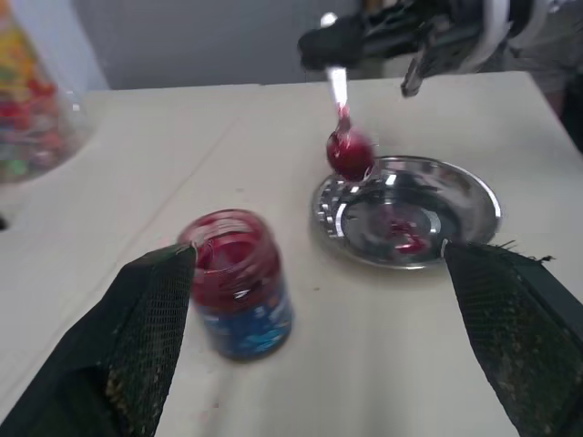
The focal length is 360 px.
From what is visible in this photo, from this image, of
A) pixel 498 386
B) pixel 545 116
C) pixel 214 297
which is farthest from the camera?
pixel 545 116

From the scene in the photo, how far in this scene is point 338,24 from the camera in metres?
0.238

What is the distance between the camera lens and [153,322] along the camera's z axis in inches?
2.77

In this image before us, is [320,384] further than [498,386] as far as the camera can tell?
Yes

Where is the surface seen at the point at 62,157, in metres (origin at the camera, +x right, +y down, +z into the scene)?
(-0.306, -0.089, 0.480)

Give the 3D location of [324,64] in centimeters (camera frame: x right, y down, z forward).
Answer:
(2.3, -10.8, 24.3)

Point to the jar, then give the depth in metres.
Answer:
[239,282], 0.179 metres

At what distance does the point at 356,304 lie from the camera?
0.797ft

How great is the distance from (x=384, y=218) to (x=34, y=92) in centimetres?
44.0

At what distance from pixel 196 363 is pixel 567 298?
0.208 m

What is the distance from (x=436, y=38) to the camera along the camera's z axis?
221mm

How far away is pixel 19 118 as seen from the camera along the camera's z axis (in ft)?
1.400

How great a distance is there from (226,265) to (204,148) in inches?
11.53

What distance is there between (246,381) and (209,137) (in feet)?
1.150

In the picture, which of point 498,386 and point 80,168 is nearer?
point 498,386

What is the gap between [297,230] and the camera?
0.309 meters

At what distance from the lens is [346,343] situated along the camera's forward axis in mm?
222

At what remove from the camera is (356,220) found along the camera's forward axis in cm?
29.9
